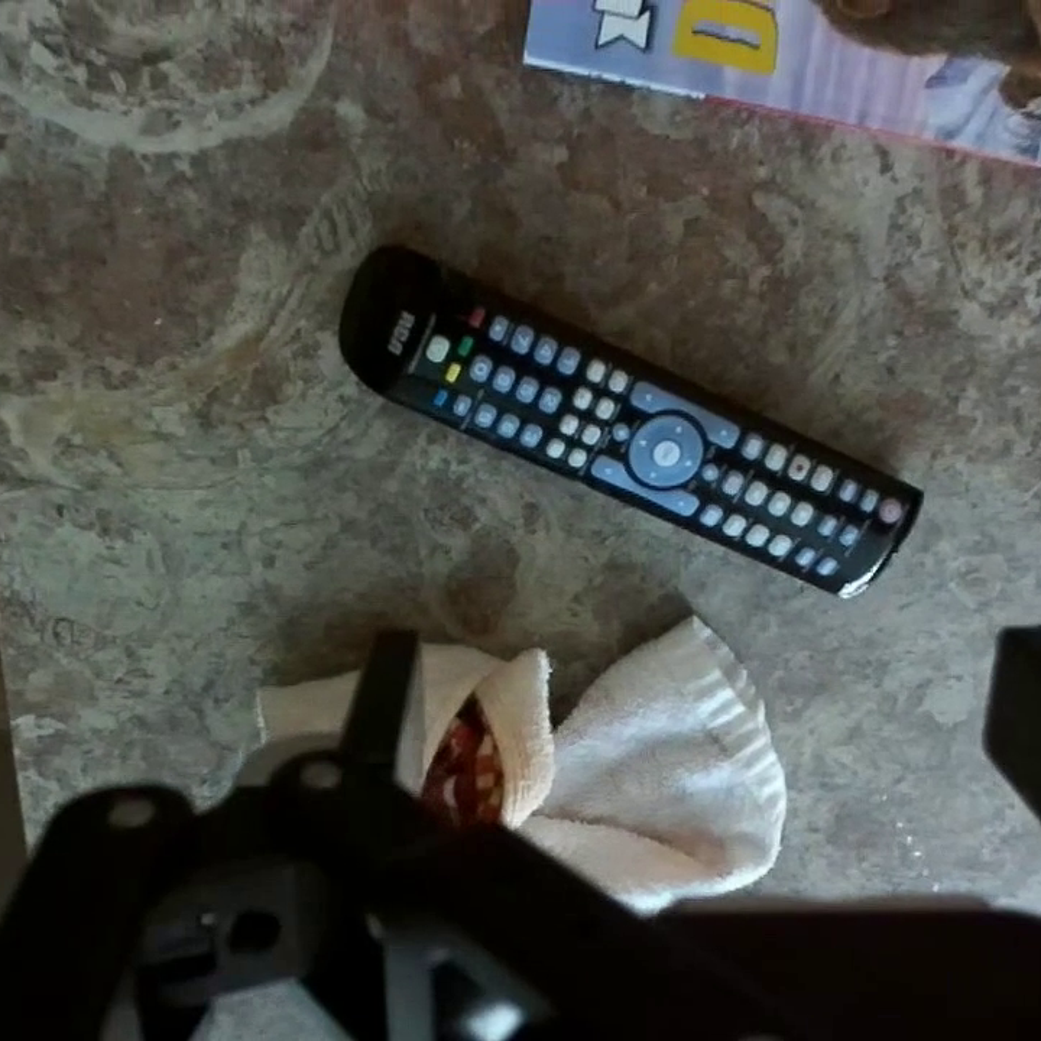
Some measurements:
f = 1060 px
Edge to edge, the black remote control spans 4.6 cm.
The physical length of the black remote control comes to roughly 21.4 cm.
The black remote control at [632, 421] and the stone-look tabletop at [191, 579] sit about 17.5 cm from each other.
